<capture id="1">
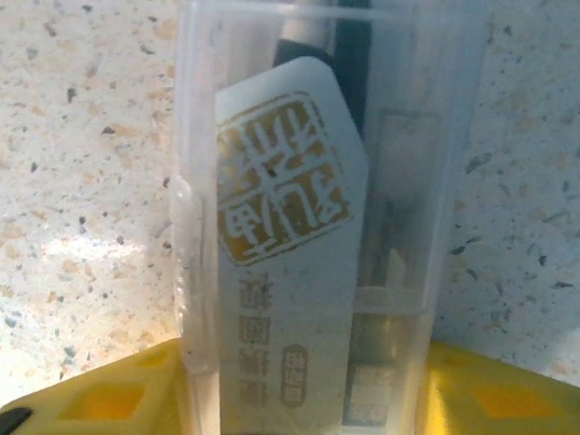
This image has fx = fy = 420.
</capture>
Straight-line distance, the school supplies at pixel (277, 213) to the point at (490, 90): 44 millimeters.
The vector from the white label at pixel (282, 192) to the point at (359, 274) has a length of 19 millimeters.
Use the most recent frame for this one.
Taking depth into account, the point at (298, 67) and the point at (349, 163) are 16 millimeters apart.
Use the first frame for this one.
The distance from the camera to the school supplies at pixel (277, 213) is 66 millimeters.
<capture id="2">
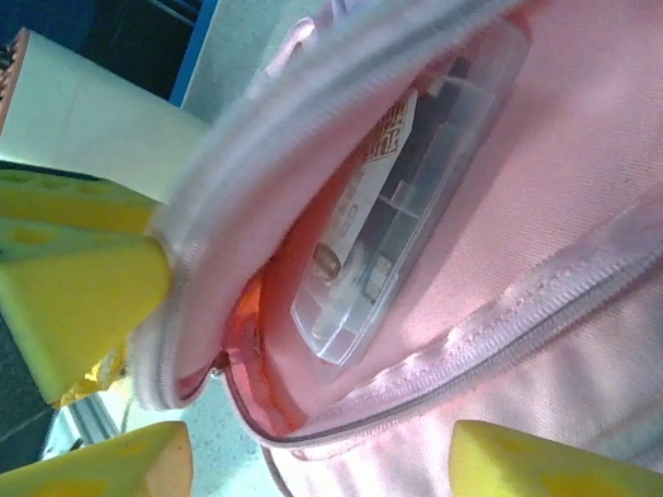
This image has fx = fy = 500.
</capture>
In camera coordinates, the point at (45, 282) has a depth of 100 millimeters.
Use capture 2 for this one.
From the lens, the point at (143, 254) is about 119 millimeters away.
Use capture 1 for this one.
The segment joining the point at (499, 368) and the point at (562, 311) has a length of 24 millimeters.
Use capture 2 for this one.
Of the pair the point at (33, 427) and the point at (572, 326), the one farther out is the point at (33, 427).
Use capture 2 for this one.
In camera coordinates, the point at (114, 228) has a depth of 144 millimeters.
